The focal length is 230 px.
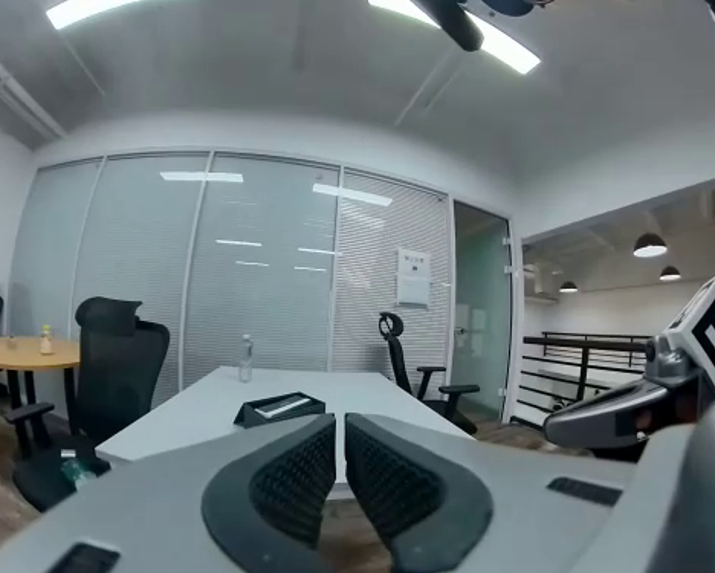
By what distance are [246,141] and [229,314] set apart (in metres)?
1.449

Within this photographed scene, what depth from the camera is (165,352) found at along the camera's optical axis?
0.740 meters

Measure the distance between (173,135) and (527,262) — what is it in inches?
171.55

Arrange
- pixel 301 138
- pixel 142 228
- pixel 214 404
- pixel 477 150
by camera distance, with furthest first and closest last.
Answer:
pixel 477 150
pixel 301 138
pixel 142 228
pixel 214 404

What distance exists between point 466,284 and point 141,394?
275.7 centimetres

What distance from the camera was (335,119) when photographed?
1926 mm

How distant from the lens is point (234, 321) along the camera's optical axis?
4.815 ft

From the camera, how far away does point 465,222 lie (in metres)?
2.371

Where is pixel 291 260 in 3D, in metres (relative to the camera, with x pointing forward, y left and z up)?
(1.644, 0.485, 0.195)

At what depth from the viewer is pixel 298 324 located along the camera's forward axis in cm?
160.0

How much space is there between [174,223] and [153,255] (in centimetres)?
28.9

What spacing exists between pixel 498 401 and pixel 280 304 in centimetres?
251.7

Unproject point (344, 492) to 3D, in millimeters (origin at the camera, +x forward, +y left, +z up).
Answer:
(379, 19, -435)

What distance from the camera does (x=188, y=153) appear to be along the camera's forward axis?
1.494 m

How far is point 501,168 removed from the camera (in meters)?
2.518

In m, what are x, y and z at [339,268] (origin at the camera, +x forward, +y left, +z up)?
(1.747, 0.133, 0.141)

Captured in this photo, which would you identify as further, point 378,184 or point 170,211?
point 378,184

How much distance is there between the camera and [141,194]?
1338 millimetres

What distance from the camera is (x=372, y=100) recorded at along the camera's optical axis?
206.6 cm

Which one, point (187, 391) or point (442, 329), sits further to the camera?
point (442, 329)

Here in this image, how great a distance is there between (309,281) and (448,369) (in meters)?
1.404

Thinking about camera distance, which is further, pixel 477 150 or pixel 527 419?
pixel 477 150

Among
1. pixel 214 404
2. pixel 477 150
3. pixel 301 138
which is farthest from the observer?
pixel 477 150
